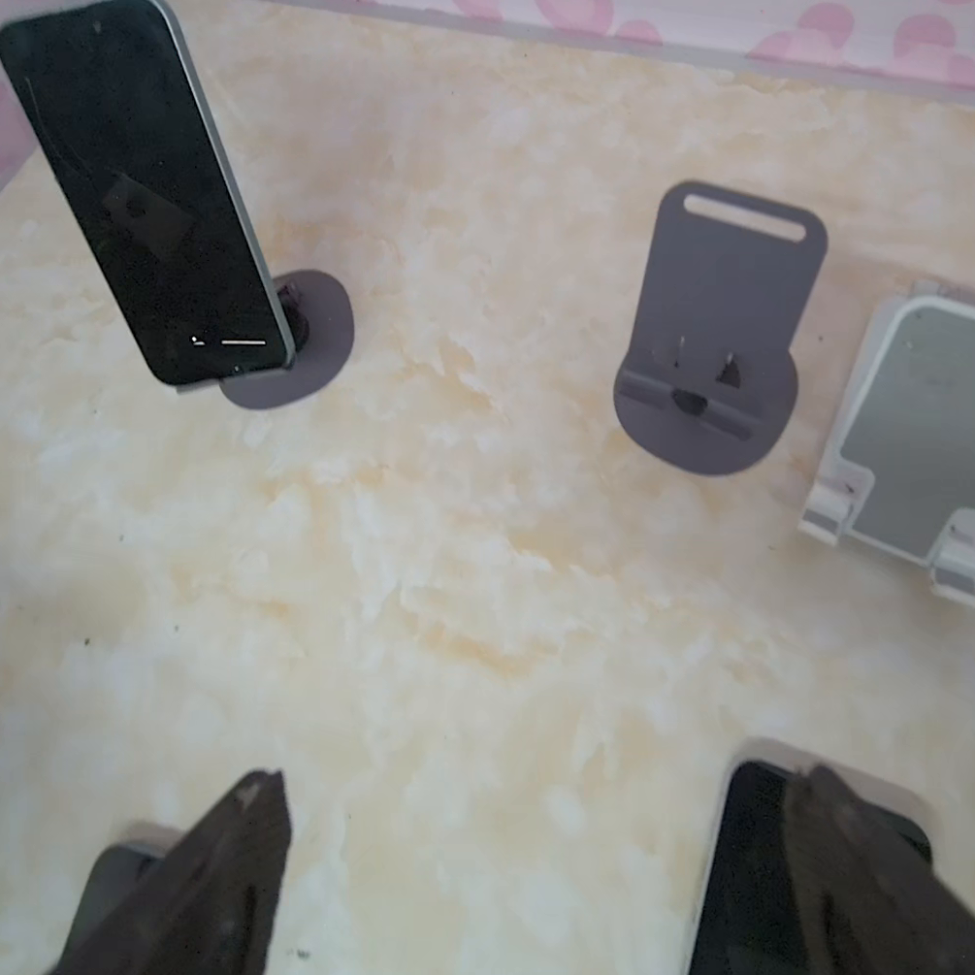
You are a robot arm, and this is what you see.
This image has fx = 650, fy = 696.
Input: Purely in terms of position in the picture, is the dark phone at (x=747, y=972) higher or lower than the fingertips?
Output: Lower
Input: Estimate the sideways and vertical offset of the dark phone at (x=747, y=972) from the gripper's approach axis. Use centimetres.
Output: Right: 7.3 centimetres, down: 16.5 centimetres
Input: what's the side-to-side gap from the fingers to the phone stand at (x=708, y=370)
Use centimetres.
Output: Right: 6.9 centimetres
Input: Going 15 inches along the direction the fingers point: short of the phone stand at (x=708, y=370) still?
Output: Nope
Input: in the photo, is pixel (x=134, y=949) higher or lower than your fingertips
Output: Lower
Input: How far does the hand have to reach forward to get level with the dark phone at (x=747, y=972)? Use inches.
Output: About 2.4 inches
